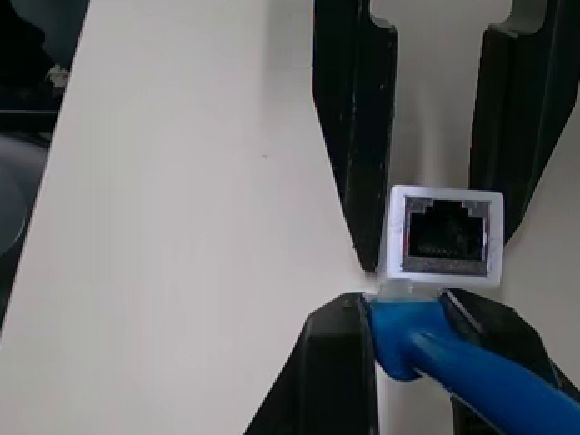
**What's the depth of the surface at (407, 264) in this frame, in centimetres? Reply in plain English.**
Looking through the camera, the surface at (407, 264) is about 12.1 centimetres away.

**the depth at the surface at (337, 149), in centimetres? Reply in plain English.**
Measured from the camera, the surface at (337, 149) is 12.5 centimetres away.

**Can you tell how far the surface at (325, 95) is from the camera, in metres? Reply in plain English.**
The camera sees the surface at (325, 95) at a depth of 0.122 metres.

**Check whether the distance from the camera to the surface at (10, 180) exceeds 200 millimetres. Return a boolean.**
true

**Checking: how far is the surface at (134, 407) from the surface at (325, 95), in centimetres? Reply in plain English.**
The distance separating the surface at (134, 407) and the surface at (325, 95) is roughly 7.9 centimetres.

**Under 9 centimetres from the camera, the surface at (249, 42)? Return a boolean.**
false

